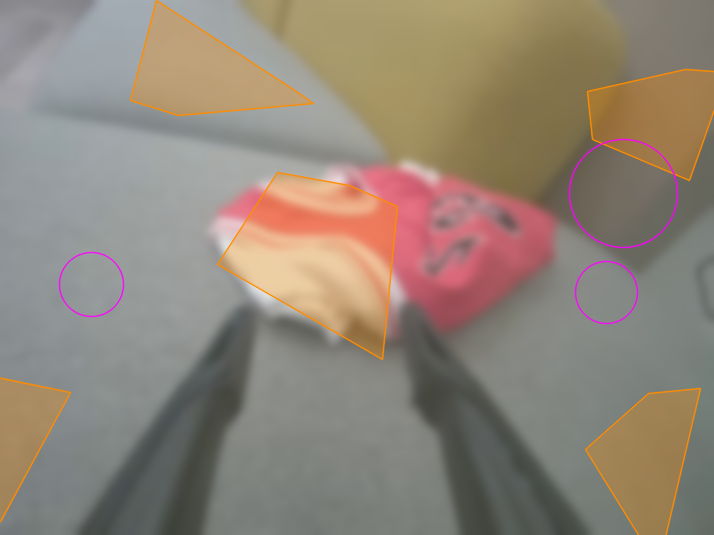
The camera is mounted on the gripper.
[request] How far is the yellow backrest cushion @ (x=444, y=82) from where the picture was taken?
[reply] It's 25.5 inches away.
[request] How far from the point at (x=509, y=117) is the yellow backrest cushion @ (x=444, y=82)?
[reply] It's about 4.9 inches.
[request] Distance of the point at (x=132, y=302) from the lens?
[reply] The depth is 6.5 inches.
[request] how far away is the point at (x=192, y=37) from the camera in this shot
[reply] About 27.9 inches from the camera.
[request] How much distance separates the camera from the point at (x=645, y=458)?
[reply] Approximately 9.5 inches.
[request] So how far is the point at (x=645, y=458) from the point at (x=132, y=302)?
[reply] Best guess: 12.8 inches.
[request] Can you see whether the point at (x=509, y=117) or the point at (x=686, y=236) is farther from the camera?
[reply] Probably the point at (x=686, y=236).
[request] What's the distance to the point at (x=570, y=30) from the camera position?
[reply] The depth is 22.6 inches.
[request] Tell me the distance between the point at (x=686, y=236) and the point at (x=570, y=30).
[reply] Straight line: 21.0 inches.
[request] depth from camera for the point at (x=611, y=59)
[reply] About 25.2 inches from the camera.
